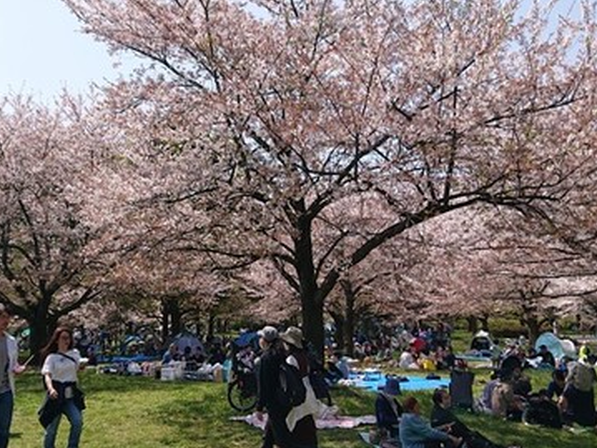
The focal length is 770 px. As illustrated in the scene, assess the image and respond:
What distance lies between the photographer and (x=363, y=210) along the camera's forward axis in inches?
580

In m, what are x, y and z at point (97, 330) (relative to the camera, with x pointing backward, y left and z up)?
(-40.99, 10.95, -5.79)

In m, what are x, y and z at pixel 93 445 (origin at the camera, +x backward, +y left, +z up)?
(-9.10, 2.47, -2.67)

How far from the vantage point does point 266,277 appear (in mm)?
28634

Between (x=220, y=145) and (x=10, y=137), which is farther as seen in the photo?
(x=10, y=137)

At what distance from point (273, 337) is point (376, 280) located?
18395 mm

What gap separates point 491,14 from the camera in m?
11.6

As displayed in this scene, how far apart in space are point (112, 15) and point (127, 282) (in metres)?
6.48

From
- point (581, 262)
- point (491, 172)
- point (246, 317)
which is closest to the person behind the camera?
point (491, 172)

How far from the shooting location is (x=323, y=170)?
11834 millimetres

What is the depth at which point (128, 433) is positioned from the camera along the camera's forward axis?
394 inches

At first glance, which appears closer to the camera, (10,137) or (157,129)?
(157,129)

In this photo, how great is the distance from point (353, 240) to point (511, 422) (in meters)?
5.99

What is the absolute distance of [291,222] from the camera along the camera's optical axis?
12.7 meters

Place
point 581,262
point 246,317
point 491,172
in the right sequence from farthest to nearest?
1. point 246,317
2. point 581,262
3. point 491,172

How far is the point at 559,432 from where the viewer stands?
36.4ft

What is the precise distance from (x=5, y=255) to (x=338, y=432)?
43.4 ft

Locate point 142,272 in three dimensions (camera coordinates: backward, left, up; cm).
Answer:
(-1448, 299, -92)

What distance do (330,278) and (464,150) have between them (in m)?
3.14

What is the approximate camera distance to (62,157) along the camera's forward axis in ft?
65.1

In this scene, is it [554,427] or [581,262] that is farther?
[581,262]

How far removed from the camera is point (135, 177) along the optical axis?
41.4ft

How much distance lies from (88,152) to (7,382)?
43.4ft
